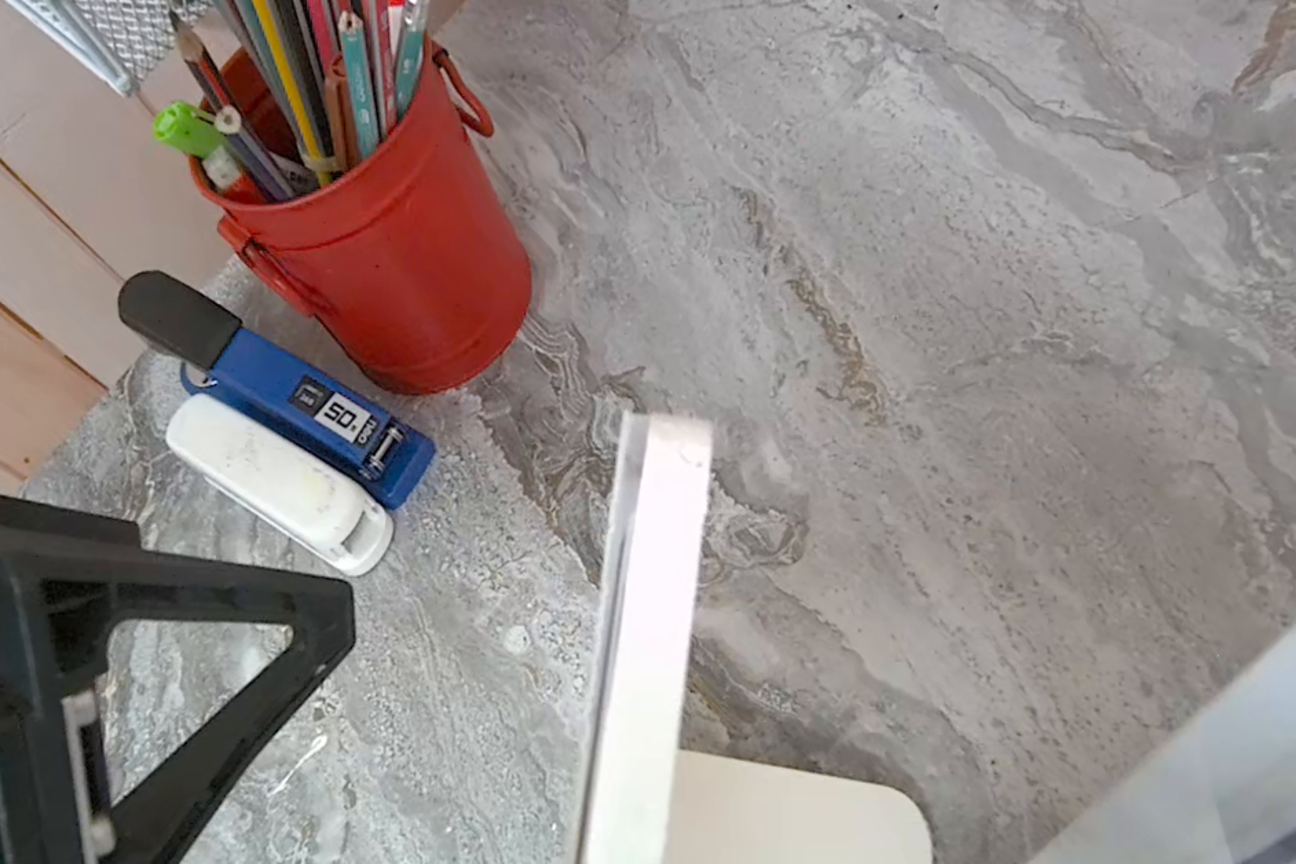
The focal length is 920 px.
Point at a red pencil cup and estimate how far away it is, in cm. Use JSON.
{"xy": [398, 256], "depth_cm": 34.1}
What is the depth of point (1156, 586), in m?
0.290
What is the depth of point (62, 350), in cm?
51.1
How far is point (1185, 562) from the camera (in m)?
0.290
